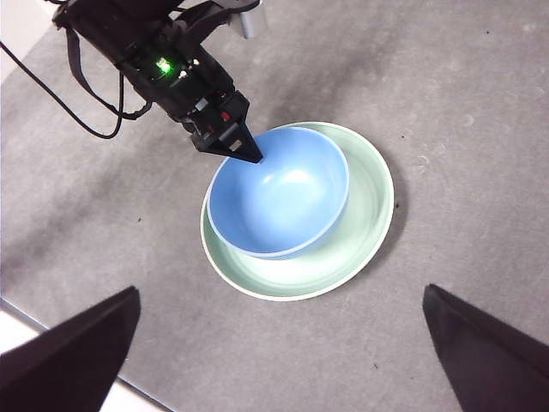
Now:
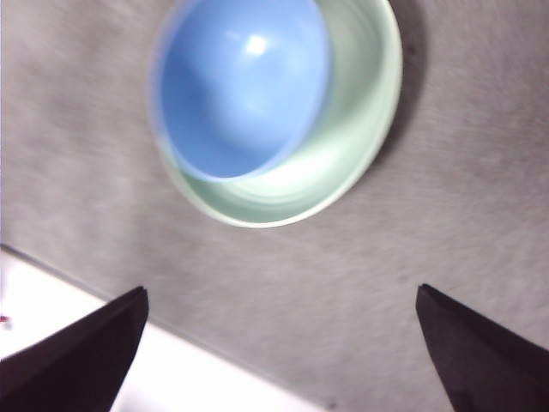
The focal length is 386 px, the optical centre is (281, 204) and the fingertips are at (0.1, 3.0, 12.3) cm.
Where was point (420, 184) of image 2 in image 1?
[396, 294]
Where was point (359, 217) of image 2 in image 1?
[347, 312]
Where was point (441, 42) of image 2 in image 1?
[417, 206]
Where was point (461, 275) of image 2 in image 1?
[420, 368]
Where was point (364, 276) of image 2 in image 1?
[343, 361]
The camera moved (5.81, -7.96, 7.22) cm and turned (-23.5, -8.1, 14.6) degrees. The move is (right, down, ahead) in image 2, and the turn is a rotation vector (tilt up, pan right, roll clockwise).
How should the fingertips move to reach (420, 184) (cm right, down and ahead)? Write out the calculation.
In image 1: (396, 294)
Lens distortion: small
With the camera's turn undone = (396, 294) rotated by (23.5, 8.1, -14.6) degrees = (459, 94)
Parallax in y = 94 - 184 = -90 px
Pixels from centre = 94 - 204 = -110 px
Depth = (focal length * move down - pixels from centre * move ahead) / parallax = (386 * (-7.96) - (-110) * 7.22) / (-90) = (-3072.56 - (-794.2)) / (-90) = -2278.36 / (-90) = 25.3 cm
Right of the camera = (x - centre x) * depth / focal length = (420 - 281) * 25.3 / 386 = 9.1 cm
Down from the camera = (y - centre y) * depth / focal length = (184 - 204) * 25.3 / 386 = -1.3 cm
Offset = (right, down, depth) - fingertips = (9.1, -1.3, 25.3) - (0.1, 3.0, 12.3) = (9.0, -4.3, 13.0) cm
Would the fingertips close on that exact spot? no
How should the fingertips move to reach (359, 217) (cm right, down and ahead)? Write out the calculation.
In image 1: (347, 312)
Lens distortion: small
With the camera's turn undone = (347, 312) rotated by (23.5, 8.1, -14.6) degrees = (409, 125)
Parallax in y = 125 - 217 = -92 px
Pixels from centre = 125 - 204 = -79 px
Depth = (focal length * move down - pixels from centre * move ahead) / parallax = (386 * (-7.96) - (-79) * 7.22) / (-92) = (-3072.56 - (-570.38)) / (-92) = -2502.18 / (-92) = 27.2 cm
Right of the camera = (x - centre x) * depth / focal length = (359 - 281) * 27.2 / 386 = 5.5 cm
Down from the camera = (y - centre y) * depth / focal length = (217 - 204) * 27.2 / 386 = 0.9 cm
Offset = (right, down, depth) - fingertips = (5.5, 0.9, 27.2) - (0.1, 3.0, 12.3) = (5.4, -2.1, 14.9) cm
Would the fingertips close on that exact spot? no
